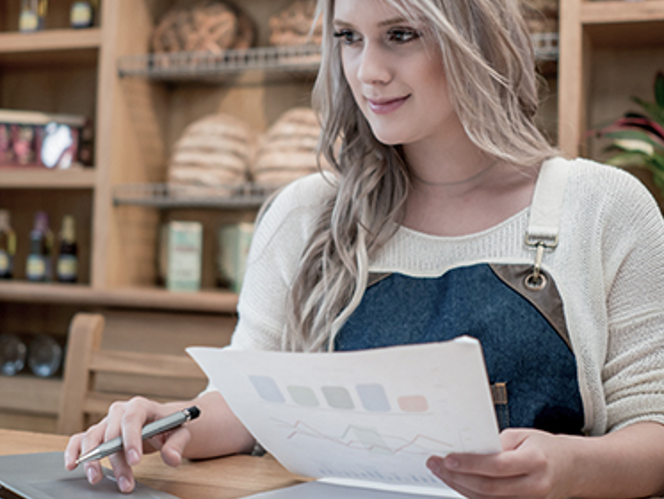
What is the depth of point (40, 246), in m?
2.859
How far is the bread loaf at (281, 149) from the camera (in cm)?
252.5
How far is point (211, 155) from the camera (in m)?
2.633
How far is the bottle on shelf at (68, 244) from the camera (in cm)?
284.6
